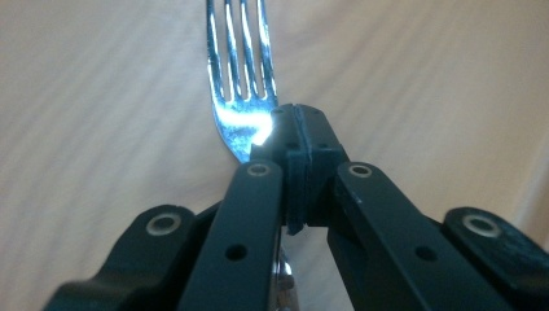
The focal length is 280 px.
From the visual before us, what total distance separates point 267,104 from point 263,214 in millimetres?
55

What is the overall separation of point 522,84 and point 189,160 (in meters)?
0.158

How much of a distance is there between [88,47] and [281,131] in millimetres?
72

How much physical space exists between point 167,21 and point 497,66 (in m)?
0.148

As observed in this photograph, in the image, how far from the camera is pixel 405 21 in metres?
0.122

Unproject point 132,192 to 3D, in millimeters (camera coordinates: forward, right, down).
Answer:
(97, -49, 13)

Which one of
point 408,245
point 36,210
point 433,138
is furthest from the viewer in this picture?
point 433,138

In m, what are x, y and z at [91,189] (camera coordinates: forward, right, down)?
(0.094, -0.062, 0.012)

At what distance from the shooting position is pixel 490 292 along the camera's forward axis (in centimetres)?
4.6

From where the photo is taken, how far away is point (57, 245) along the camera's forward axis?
0.092 metres

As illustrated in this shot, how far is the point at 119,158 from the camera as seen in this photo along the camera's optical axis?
0.096m

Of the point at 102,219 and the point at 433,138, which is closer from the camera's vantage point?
the point at 102,219

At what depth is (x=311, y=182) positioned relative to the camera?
83 millimetres

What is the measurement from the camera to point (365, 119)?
0.116m

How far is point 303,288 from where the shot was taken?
109 millimetres

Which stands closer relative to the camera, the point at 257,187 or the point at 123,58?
the point at 257,187

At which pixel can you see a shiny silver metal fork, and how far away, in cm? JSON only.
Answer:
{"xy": [242, 84], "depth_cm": 10.6}

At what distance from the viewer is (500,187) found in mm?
130
